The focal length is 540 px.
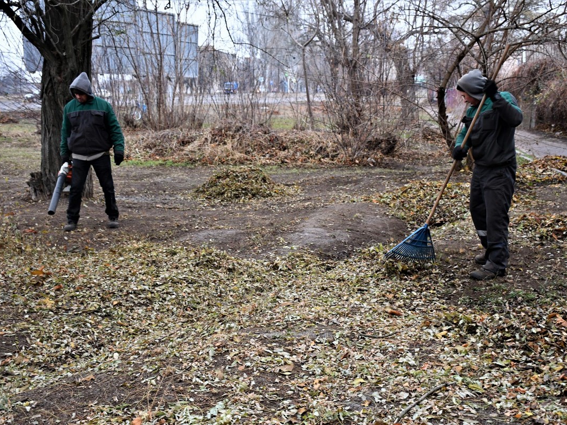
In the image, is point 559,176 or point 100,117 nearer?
point 100,117

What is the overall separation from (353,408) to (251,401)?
613mm

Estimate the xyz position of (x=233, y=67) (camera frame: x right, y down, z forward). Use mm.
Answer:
(-1488, -4284, 15933)

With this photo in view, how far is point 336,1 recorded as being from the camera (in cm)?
1460

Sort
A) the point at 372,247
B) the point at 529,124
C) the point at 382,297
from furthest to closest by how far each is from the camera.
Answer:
1. the point at 529,124
2. the point at 372,247
3. the point at 382,297

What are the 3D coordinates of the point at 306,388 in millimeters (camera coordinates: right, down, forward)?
(148, 1117, 3431)

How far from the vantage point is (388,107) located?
1264cm

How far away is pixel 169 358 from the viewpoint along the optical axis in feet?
12.6

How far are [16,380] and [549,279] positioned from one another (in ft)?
14.4

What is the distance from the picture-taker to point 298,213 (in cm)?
825

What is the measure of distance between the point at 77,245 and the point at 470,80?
454 cm

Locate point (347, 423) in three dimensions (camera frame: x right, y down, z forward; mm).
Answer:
(364, 1206, 3091)

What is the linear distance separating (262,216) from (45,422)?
5.31 meters

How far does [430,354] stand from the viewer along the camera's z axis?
12.7 feet

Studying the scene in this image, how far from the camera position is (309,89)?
1705 cm

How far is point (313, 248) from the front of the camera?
6.39 metres

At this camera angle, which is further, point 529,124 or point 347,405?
point 529,124

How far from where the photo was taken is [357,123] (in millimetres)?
13320

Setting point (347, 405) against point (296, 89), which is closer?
point (347, 405)

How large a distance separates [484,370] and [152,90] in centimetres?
1492

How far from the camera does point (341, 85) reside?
13.1m

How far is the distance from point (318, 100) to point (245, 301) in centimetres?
1263

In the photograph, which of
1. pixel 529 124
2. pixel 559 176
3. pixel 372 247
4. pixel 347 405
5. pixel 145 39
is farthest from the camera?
pixel 529 124
